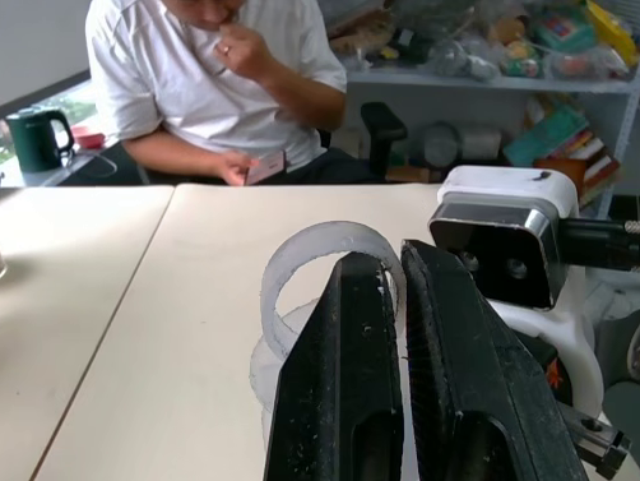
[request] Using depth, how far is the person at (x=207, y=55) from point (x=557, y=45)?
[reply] I'd say 107.2 centimeters.
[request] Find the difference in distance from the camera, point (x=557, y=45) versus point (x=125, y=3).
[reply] Estimated 55.2 centimeters.
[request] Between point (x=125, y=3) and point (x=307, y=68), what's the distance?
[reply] Roughly 36.5 centimeters in a straight line.
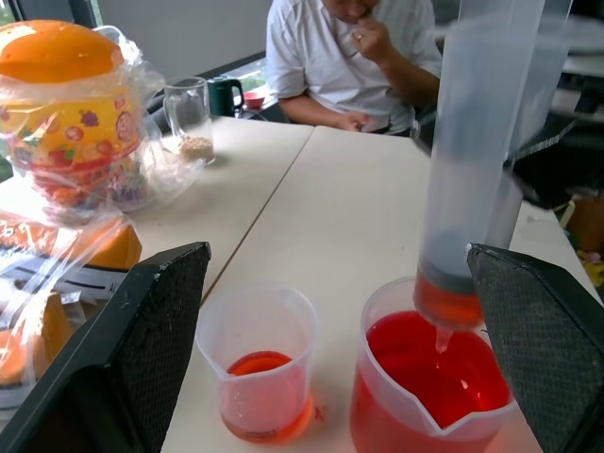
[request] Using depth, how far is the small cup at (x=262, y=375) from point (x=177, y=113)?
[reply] I'd say 46.7 centimeters.
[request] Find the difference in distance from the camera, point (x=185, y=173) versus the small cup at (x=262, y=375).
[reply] Estimated 32.0 centimeters.
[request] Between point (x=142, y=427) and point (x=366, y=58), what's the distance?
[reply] Roughly 104.7 centimeters in a straight line.
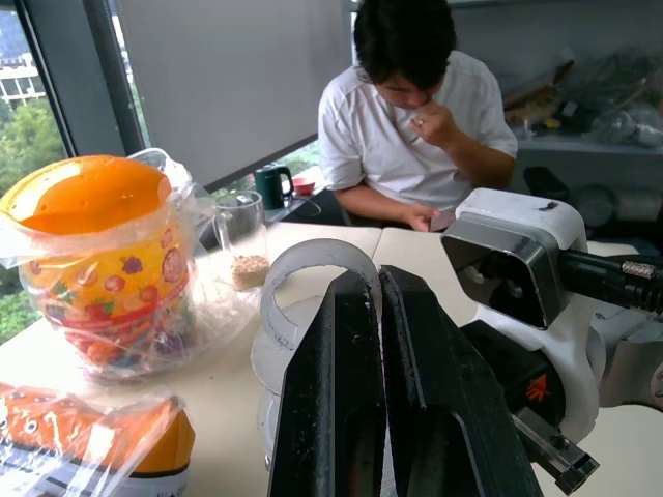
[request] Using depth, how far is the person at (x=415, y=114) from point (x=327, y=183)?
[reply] I'd say 28.2 centimeters.
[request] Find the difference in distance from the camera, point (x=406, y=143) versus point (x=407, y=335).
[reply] Estimated 94.0 centimeters.
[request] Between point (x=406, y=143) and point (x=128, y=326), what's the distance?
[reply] Roughly 80.0 centimeters in a straight line.
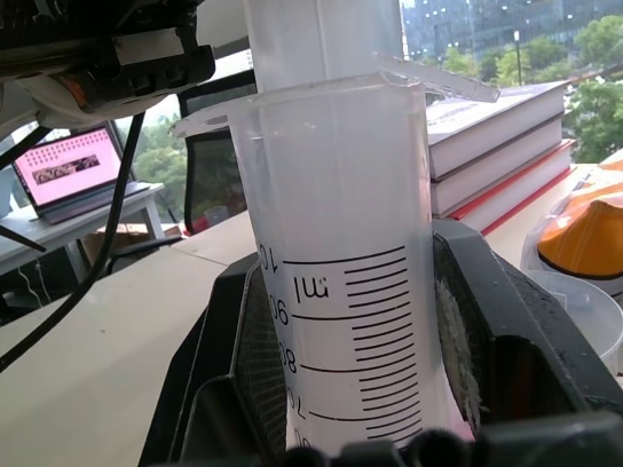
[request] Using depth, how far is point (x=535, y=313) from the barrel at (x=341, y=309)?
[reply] I'd say 3.1 centimeters.
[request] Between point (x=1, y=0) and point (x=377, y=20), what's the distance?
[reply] Roughly 10.3 centimeters in a straight line.
